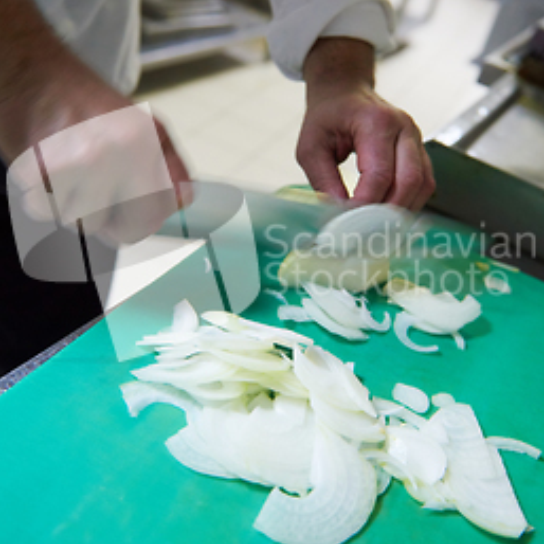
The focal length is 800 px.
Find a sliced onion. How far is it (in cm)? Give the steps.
Position in the image: (479, 475)
Edges: (449, 405), (506, 536)
Span in pixels = √((506 − 449)² + (536 − 405)²) = 143 px
Physical span ≈ 7.3 cm
Depth = focal length × physical span / span in pixels = 800 × 7.3 / 143 = 40.8 cm
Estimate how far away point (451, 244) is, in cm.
58.8
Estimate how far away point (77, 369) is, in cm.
42.7
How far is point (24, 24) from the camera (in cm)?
36.3
